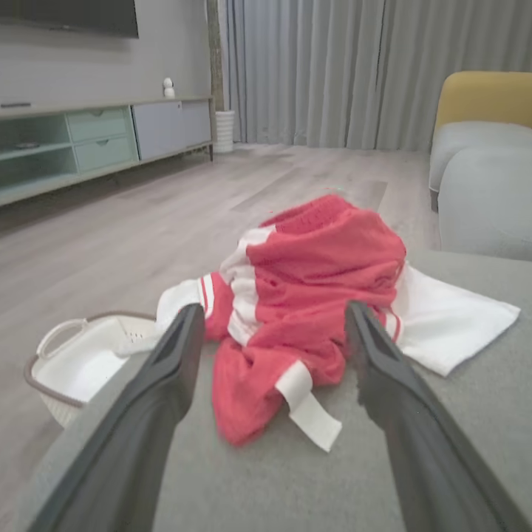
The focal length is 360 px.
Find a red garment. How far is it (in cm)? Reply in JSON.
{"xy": [323, 256], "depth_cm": 30.5}
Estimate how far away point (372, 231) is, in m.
0.332
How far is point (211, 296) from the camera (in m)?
0.388
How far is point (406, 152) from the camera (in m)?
3.503
